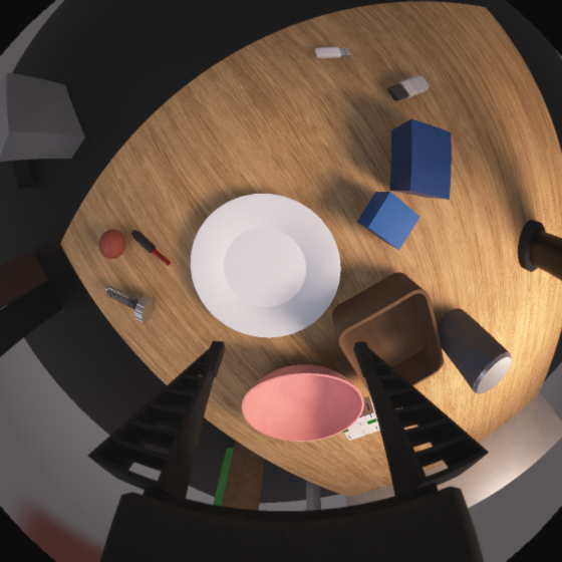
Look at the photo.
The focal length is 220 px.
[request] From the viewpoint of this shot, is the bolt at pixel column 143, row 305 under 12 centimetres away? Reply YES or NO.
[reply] NO
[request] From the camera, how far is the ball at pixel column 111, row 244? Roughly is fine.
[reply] 22 centimetres
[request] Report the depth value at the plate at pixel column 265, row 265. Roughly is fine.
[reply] 25 centimetres
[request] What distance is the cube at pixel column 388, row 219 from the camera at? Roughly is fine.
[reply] 19 centimetres
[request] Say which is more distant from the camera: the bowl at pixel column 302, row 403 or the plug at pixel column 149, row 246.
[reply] The bowl
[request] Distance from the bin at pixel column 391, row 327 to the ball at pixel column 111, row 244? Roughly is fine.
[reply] 38 centimetres
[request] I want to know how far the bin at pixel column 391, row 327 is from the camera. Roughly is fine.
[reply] 28 centimetres
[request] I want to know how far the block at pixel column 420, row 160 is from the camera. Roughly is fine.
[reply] 16 centimetres
